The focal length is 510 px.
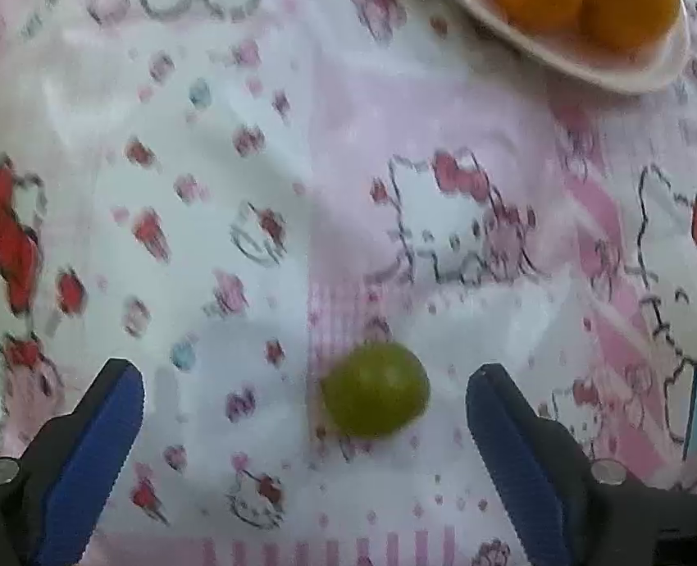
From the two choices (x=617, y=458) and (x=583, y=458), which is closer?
(x=583, y=458)

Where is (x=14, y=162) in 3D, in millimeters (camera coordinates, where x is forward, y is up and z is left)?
(150, 42, 121)

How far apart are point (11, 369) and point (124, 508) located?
65 millimetres

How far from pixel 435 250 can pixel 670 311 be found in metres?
0.121

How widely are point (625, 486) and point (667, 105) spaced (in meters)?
0.234

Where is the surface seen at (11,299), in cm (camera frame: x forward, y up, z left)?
(14.7, -0.8, 11.6)

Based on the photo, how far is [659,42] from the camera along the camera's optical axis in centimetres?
22.1

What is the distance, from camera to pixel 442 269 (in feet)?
0.581

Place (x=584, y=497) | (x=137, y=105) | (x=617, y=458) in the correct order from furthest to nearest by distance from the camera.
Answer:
(x=617, y=458) → (x=137, y=105) → (x=584, y=497)

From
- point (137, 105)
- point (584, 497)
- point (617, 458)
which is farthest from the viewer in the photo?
point (617, 458)

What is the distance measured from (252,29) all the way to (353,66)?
0.042 m

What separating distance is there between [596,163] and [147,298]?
7.80 inches

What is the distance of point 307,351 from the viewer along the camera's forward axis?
157mm

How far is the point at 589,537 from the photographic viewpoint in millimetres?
66

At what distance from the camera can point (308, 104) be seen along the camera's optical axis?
0.168m

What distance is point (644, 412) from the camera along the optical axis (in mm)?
178

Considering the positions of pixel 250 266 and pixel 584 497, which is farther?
pixel 250 266

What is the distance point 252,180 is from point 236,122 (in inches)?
0.81

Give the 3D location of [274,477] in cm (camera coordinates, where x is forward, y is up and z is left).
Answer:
(14.6, -6.0, 2.2)

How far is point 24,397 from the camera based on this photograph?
14.5cm

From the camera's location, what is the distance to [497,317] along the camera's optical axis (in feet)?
0.594

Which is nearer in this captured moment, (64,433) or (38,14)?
(64,433)

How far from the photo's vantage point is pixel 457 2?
198 millimetres
